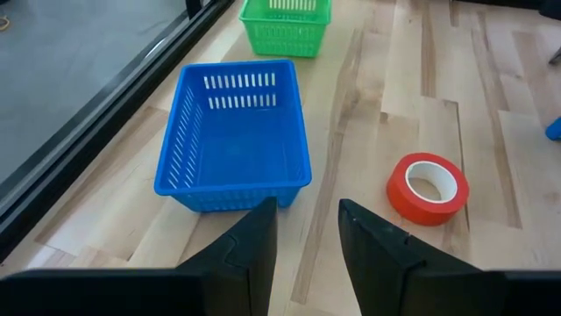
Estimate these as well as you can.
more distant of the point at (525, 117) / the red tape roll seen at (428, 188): the point at (525, 117)
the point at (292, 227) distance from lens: 24.3 centimetres
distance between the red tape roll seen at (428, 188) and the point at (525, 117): 16.8 centimetres
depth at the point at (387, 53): 39.7 centimetres
